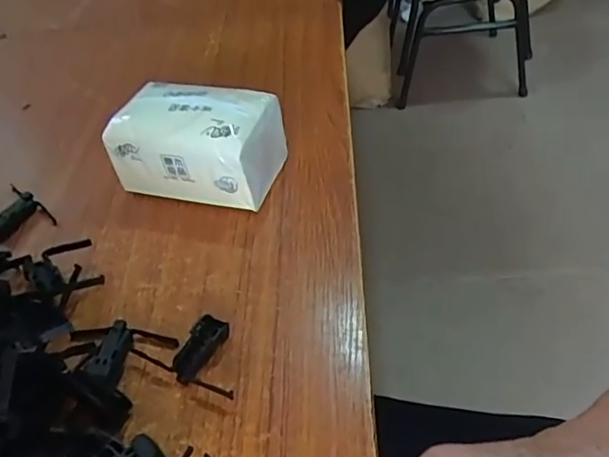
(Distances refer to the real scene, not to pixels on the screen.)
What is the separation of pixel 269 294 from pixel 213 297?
4.3 centimetres

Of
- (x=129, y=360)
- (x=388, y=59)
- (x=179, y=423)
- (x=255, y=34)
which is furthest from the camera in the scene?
(x=388, y=59)

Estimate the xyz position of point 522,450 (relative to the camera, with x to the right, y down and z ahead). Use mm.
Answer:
(91, 93, 226)

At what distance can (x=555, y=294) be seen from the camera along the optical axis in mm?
1095

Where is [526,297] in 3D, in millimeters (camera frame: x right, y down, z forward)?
(454, 140, 1110)

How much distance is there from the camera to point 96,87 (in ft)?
2.125

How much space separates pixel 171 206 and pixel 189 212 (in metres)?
0.022

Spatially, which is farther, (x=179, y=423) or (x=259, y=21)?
(x=259, y=21)

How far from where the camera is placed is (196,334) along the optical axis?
37.5 cm

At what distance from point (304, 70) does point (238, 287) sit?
294 millimetres

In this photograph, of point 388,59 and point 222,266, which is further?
point 388,59

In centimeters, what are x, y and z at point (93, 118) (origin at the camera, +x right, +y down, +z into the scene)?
(-23.9, -12.4, 61.5)

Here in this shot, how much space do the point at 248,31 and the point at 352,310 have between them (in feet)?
1.470

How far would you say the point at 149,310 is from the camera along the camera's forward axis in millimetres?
411

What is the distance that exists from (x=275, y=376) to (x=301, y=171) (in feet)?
0.676

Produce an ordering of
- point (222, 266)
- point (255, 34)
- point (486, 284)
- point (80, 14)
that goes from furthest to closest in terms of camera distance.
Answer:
point (486, 284)
point (80, 14)
point (255, 34)
point (222, 266)

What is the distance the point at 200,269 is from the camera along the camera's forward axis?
1.422 feet

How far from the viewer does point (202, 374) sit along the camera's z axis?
369 mm

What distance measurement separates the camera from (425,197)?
181.8cm

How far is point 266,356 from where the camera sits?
0.371 metres

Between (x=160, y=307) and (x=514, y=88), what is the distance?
4.589 feet

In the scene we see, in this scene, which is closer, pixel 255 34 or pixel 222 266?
pixel 222 266

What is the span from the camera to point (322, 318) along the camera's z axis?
1.281 ft
